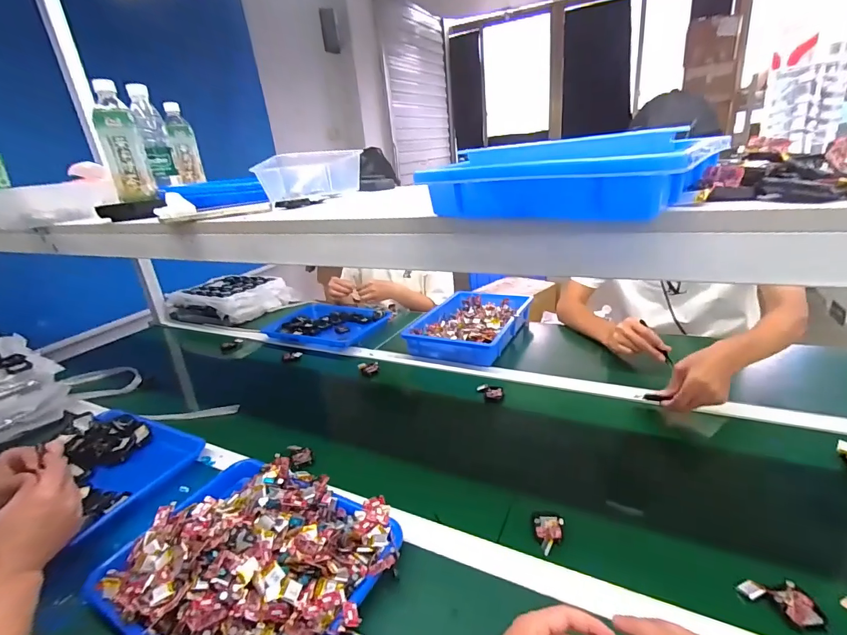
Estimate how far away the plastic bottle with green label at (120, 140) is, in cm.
74.0
